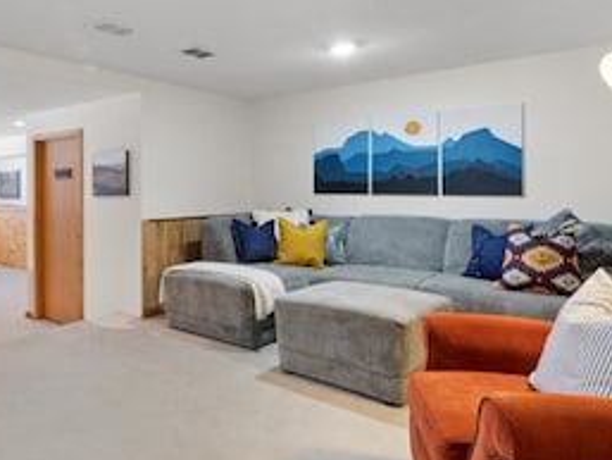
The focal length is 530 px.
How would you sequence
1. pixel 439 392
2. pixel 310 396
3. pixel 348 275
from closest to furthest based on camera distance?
pixel 439 392
pixel 310 396
pixel 348 275

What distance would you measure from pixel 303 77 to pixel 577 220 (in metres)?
2.29

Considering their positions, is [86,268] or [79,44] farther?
[86,268]

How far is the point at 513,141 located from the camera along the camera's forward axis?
4780mm

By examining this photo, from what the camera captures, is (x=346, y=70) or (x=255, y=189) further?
(x=255, y=189)

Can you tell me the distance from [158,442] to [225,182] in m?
3.42

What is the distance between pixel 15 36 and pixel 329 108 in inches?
125

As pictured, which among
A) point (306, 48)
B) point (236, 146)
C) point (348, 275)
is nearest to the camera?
point (306, 48)

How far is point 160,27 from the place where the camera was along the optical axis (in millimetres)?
3077

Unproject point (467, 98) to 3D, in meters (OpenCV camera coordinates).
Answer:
(1.22, -1.12, 4.89)

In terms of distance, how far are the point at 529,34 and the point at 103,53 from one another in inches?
113

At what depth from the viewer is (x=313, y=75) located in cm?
476

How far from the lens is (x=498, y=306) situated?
3.86 m

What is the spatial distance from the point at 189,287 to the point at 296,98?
245cm

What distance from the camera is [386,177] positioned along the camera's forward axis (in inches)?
207

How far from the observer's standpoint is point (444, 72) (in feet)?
16.3

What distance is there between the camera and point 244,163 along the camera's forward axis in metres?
5.82

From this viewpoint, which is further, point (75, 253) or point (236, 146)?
point (236, 146)

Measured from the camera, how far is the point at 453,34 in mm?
3800

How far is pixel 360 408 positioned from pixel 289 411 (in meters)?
0.40

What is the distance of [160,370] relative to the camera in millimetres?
3399

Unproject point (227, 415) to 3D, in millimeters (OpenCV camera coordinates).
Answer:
(-448, 951, 2826)

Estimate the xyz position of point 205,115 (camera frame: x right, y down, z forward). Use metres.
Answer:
(-1.04, -1.16, 5.20)
